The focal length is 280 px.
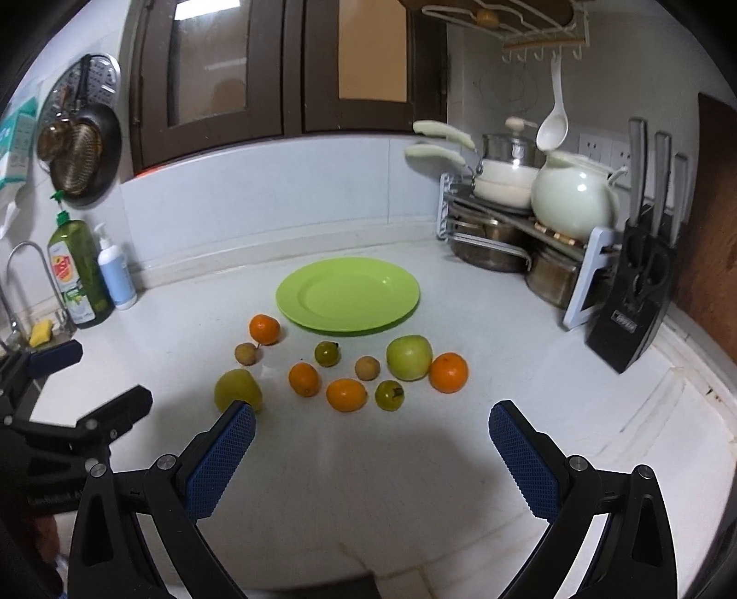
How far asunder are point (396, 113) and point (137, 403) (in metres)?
0.709

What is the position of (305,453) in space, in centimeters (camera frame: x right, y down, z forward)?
(-6.1, 12.4, 23.1)

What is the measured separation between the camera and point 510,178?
17.27 inches

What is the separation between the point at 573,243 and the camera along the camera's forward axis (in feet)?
1.103

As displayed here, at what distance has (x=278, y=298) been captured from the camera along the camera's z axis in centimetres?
41.1

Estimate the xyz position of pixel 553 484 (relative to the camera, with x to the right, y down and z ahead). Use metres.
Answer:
(0.052, 0.048, 0.059)

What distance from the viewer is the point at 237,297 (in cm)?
45.3

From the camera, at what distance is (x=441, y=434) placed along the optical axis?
0.811 feet

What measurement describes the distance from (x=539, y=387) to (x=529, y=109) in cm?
56.6

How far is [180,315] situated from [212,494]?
1.461 ft

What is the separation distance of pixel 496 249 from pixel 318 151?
0.395m

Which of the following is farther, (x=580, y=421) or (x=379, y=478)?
(x=580, y=421)

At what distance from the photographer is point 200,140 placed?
44.0 centimetres

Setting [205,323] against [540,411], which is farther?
[205,323]

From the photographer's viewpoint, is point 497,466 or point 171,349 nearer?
point 497,466

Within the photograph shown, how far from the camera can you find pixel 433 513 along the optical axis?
183mm

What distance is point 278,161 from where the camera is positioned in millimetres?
480

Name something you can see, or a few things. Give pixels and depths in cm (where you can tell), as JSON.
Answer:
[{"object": "empty green plate", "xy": [348, 295], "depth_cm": 44.6}, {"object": "small green fruit", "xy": [389, 395], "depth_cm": 26.1}, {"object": "sink tap", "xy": [51, 269]}, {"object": "white tabletop", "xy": [530, 415]}, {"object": "green apple", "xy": [409, 357], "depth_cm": 28.2}, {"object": "pot rack", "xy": [521, 235]}]
